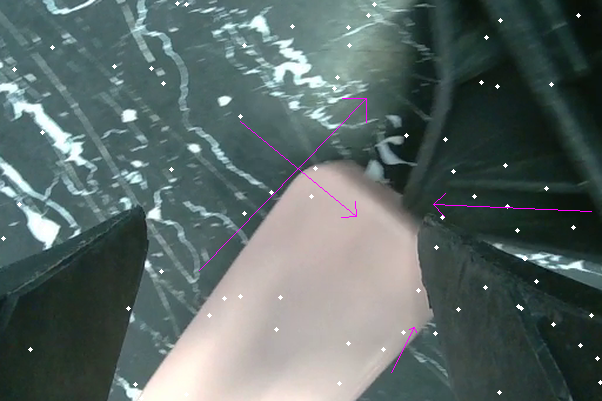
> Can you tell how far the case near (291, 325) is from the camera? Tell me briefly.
Close to 18.0 centimeters.
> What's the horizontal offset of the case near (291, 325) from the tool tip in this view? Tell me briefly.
I'd say 0.5 centimeters to the right.
